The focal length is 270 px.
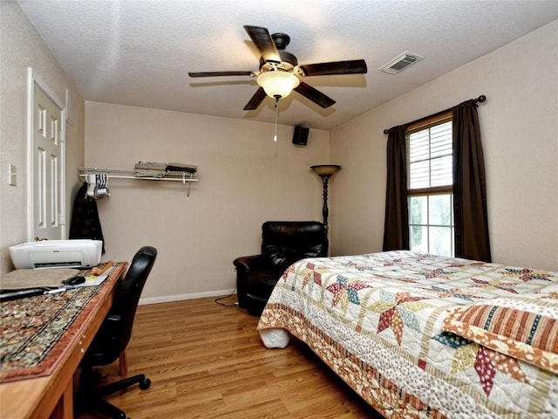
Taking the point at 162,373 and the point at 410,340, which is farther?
the point at 162,373

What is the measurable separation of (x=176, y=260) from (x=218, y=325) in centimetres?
122

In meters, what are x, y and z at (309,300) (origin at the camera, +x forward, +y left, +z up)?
(1.94, -0.21, -0.65)

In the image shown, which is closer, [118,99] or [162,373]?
[162,373]

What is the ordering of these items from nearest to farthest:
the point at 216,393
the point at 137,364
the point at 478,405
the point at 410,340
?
the point at 478,405 → the point at 410,340 → the point at 216,393 → the point at 137,364

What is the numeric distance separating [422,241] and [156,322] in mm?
3001

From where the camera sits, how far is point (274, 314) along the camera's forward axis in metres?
2.25

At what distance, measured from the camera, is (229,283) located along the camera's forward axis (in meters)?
3.90

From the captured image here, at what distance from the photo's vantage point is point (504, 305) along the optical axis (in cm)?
98

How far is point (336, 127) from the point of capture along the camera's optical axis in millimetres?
4344

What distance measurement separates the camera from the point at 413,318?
3.94ft

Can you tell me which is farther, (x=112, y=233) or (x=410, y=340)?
(x=112, y=233)

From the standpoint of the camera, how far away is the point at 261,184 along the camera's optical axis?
4117 millimetres

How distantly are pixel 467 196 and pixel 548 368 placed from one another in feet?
6.52

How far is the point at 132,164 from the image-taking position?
137 inches

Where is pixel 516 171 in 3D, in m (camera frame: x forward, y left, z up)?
(2.17, -1.88, 0.30)

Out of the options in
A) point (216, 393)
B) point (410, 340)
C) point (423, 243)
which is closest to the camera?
point (410, 340)

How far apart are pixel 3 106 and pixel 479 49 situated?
3.39 m

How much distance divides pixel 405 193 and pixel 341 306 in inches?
78.3

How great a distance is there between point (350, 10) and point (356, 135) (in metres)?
2.22

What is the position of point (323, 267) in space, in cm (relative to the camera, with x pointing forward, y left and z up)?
(200, -32, -42)

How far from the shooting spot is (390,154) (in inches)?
129

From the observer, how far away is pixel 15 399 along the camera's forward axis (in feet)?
1.85
